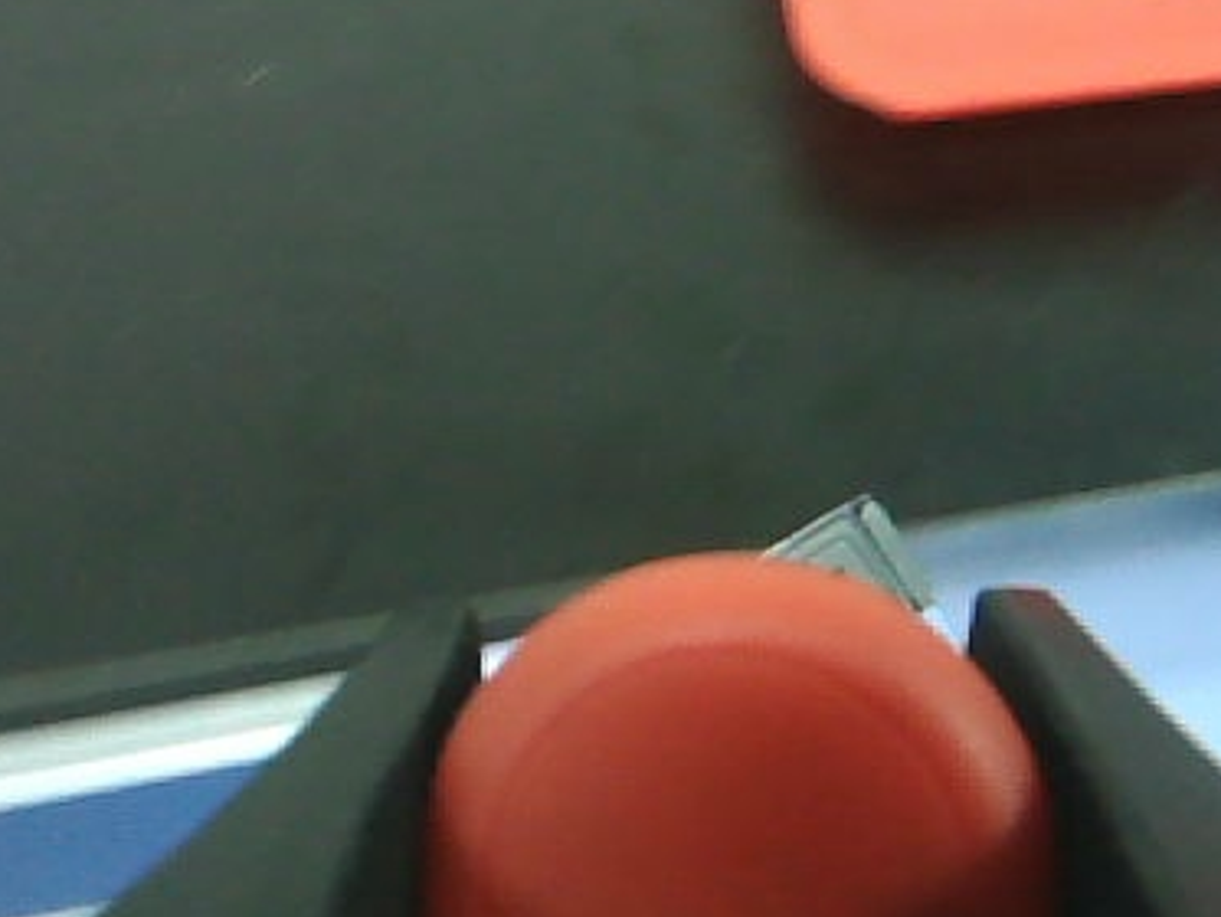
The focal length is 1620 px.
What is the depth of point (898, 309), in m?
0.45
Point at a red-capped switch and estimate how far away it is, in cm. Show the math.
Pixel: (738, 882)
Opposite edges: (430, 830), (1049, 830)
Size in pixels = 1049 − 430 = 619 px
True size ≈ 3.7 cm
Depth = focal length × true size ÷ size in pixels = 1620 × 3.7 ÷ 619 = 9.7 cm
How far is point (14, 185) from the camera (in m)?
0.49
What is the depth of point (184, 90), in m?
0.51
